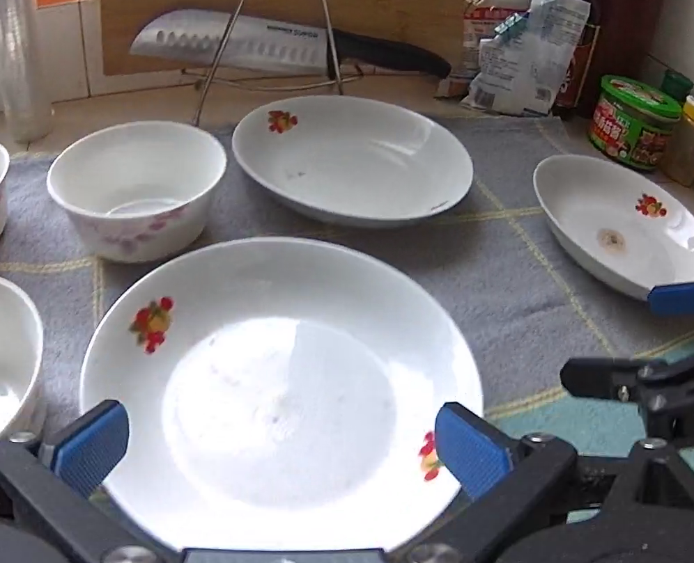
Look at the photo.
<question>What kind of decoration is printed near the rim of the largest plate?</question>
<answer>Small red and yellow flower-like motifs</answer>
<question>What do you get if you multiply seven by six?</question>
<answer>Seven multiplied by six is forty-two.</answer>
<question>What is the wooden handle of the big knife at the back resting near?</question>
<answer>The knife's handle is black, not wooden.</answer>
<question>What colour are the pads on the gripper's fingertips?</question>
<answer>The pads are blue.</answer>
<question>Work out how far the knife located at (282, 44) is from the camera's viewpoint. Reply in plain English.</question>
<answer>It's roughly 16.5 inches from the lens.</answer>
